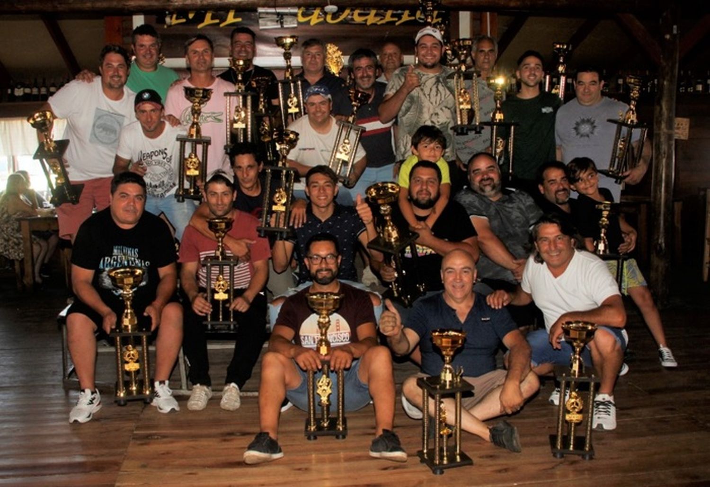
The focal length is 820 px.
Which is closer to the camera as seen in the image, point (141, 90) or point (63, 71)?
point (141, 90)

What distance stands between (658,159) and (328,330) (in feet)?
15.5

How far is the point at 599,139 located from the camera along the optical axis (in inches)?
250

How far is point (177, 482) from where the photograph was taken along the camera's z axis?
12.0 feet

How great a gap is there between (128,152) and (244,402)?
2.00 metres

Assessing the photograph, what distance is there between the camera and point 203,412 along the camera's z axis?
4.59m

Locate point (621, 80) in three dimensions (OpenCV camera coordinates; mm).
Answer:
(3841, -2352, 11758)

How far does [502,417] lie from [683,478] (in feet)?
3.52

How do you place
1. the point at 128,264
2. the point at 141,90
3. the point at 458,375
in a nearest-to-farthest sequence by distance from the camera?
the point at 458,375 → the point at 128,264 → the point at 141,90

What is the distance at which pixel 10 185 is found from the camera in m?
9.85

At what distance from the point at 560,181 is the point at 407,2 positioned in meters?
2.58

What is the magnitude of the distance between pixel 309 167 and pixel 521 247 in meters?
1.56

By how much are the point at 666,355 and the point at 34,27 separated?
913 centimetres

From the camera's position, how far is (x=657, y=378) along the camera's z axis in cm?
525

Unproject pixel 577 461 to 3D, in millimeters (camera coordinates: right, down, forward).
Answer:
(1046, 1025, 3844)

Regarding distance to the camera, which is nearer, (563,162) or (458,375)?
(458,375)

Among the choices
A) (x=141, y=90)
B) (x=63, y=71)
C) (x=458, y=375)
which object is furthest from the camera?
(x=63, y=71)

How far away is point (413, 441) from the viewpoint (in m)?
4.14

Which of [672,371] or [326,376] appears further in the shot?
[672,371]

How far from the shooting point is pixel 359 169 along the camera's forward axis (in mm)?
5766

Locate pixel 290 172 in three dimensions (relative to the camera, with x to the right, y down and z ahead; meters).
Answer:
(-0.41, -0.45, 5.16)

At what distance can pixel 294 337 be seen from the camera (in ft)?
14.1

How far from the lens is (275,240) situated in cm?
521
